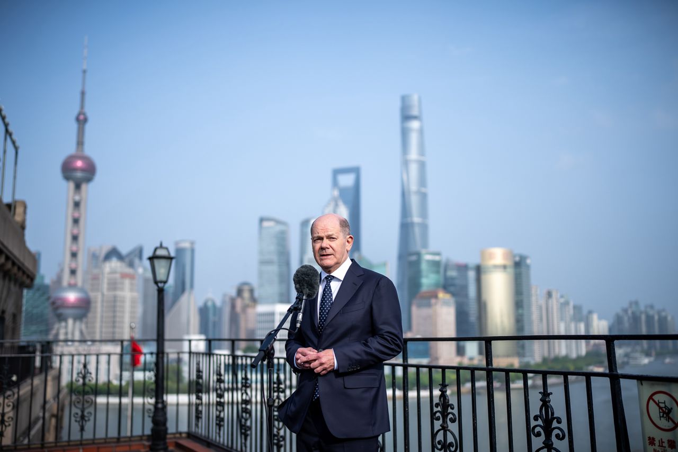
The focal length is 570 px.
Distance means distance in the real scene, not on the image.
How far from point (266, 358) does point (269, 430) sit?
707 millimetres

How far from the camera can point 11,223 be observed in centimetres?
1334

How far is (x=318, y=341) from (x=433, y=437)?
1182 millimetres

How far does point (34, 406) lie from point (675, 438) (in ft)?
59.1

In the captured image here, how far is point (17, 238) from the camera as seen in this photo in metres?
14.6

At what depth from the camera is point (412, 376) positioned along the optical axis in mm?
74312

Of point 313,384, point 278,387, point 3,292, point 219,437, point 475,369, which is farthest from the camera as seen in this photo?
point 3,292

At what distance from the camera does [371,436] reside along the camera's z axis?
259 centimetres

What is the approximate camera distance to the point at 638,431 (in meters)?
47.5

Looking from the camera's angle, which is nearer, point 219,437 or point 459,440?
point 459,440

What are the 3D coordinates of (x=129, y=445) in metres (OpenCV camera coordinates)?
(-2.68, 2.82, 7.24)

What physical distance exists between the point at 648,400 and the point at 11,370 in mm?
15210

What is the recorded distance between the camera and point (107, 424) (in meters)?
7.40

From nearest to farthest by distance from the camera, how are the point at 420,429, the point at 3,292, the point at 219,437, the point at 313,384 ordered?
the point at 313,384 < the point at 420,429 < the point at 219,437 < the point at 3,292

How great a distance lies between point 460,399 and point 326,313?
1191 millimetres

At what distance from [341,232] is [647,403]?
1.53 m

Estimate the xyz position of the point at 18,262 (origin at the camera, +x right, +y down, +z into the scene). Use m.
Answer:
(-8.43, 0.97, 14.89)

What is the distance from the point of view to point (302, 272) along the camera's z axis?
2.79 m

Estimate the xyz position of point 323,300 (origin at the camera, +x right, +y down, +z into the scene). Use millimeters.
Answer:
(-79, 379, 2861)

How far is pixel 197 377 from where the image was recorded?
22.7 ft

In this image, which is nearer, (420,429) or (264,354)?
(264,354)

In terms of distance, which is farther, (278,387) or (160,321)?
(160,321)

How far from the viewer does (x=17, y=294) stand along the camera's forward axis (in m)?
17.5
